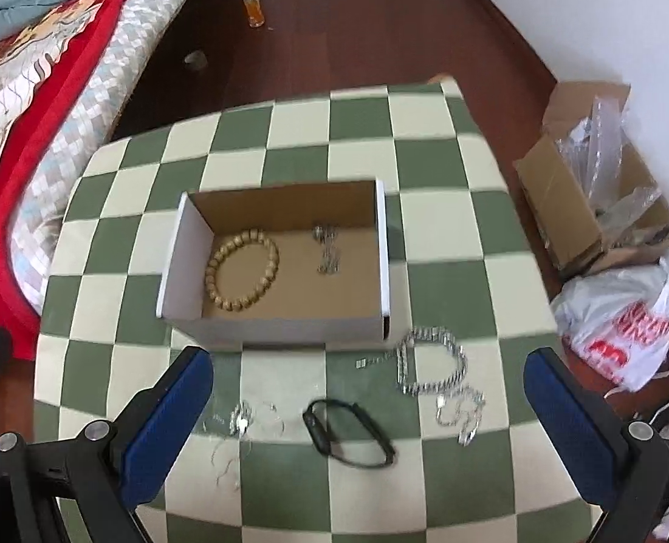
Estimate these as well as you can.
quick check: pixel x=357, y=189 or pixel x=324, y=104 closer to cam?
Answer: pixel x=357, y=189
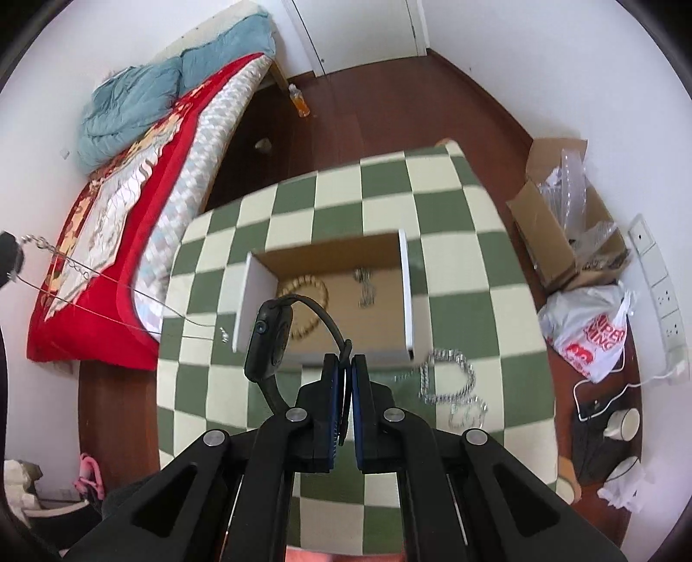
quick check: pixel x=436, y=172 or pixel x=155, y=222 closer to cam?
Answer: pixel x=436, y=172
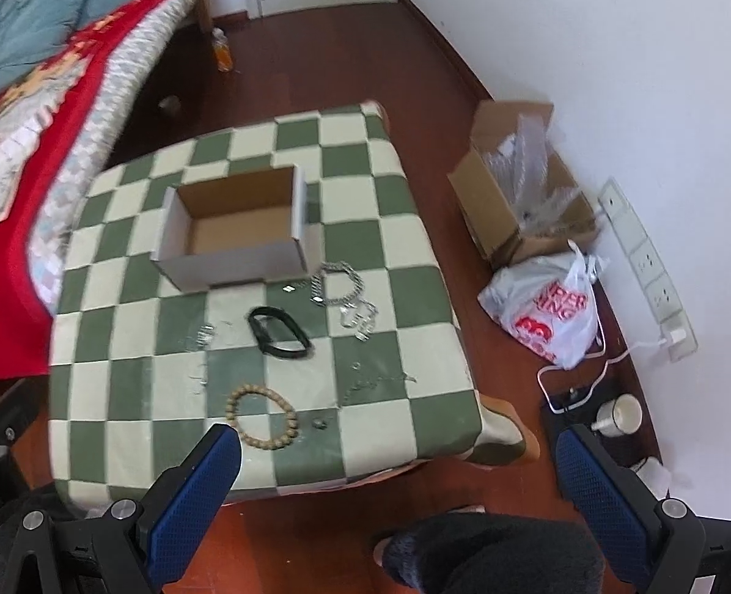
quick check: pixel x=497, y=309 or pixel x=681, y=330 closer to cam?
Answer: pixel x=681, y=330
